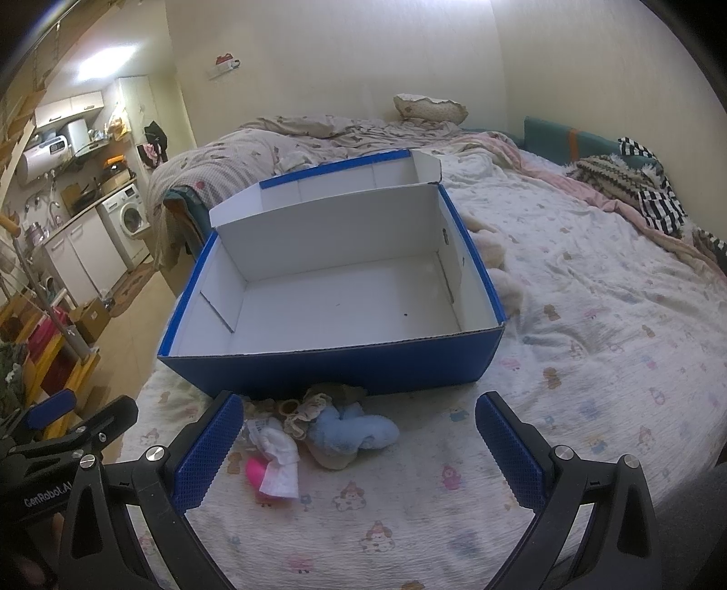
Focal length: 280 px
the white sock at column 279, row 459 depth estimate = 21.0 cm
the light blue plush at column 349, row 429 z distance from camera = 22.3 cm
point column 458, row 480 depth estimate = 21.1 cm
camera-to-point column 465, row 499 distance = 19.5 cm
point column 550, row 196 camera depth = 65.6 cm
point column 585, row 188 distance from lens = 65.3 cm
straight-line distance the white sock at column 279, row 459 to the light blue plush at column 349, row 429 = 6.8 cm
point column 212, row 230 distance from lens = 36.4 cm
